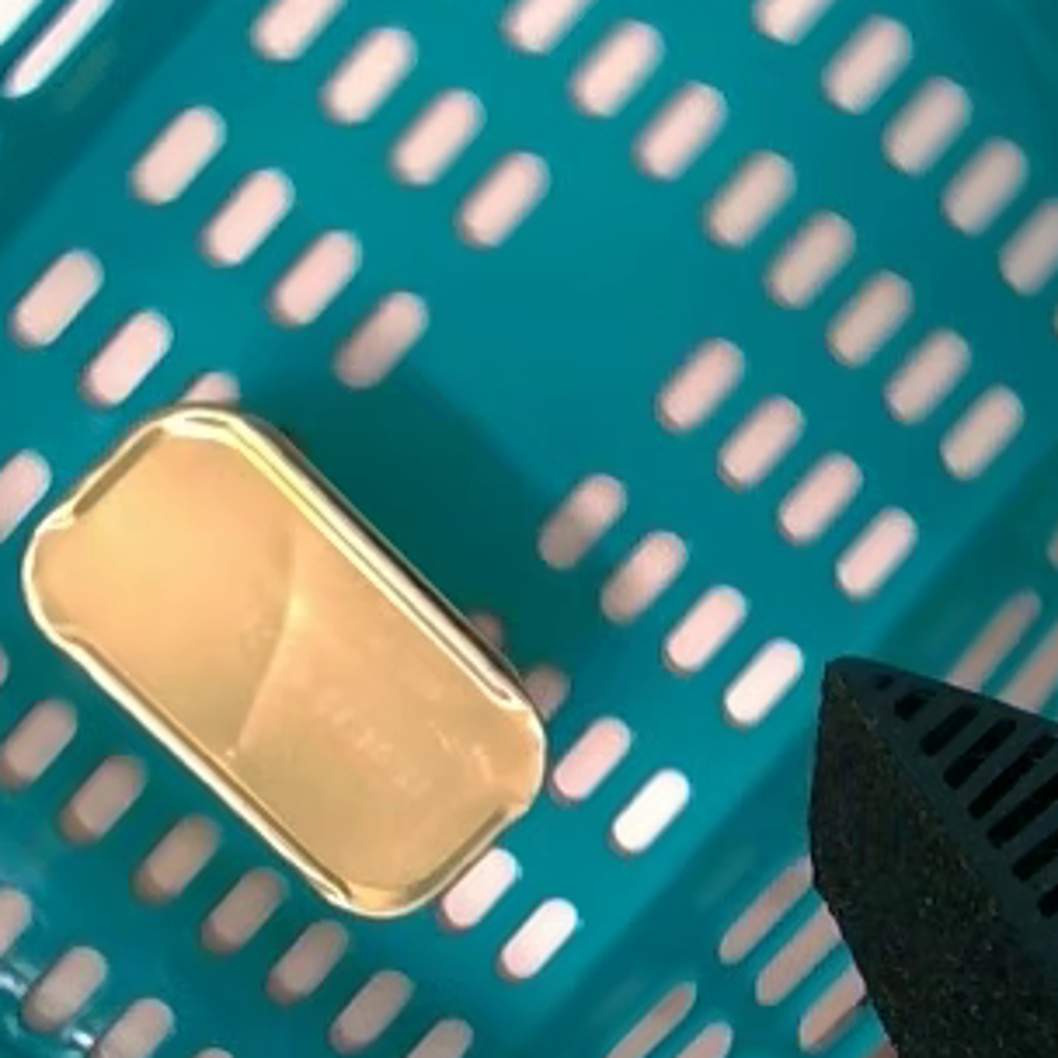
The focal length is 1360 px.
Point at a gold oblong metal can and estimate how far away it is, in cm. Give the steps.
Position in the image: (203, 575)
Endpoints: (92, 471), (488, 842)
Size in the image = √((488 - 92)² + (842 - 471)²) = 543 px
Actual size ≈ 9.1 cm
Distance from the camera = focal length × actual size / size in the image = 1360 × 9.1 / 543 = 22.8 cm
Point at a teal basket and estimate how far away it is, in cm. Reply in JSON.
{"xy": [1007, 280], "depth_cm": 28.5}
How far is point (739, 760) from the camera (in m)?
0.29
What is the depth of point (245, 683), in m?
0.23
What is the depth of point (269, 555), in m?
0.22
